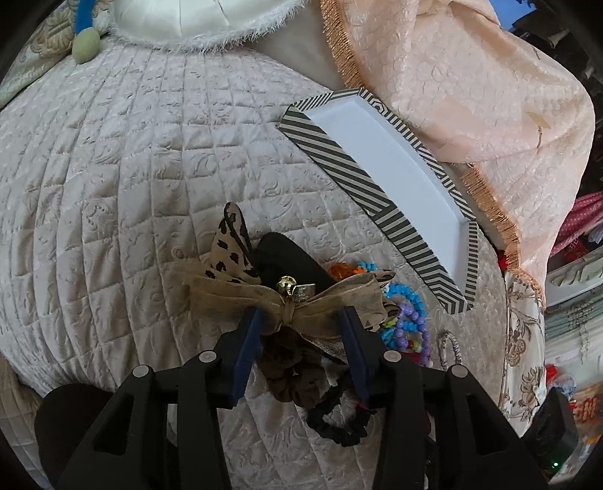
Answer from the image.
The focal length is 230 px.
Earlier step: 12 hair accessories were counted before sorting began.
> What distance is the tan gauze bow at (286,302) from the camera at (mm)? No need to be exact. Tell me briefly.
The depth is 118 mm.
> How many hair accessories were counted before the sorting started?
12 hair accessories were counted before sorting began.
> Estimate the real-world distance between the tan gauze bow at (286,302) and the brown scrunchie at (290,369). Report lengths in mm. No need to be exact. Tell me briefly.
Roughly 50 mm.
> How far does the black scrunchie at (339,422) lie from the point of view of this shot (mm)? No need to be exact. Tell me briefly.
Estimated at 144 mm.
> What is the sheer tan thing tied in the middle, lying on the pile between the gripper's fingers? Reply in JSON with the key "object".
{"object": "bow"}
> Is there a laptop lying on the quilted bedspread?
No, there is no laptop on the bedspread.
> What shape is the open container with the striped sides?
It is rectangular.
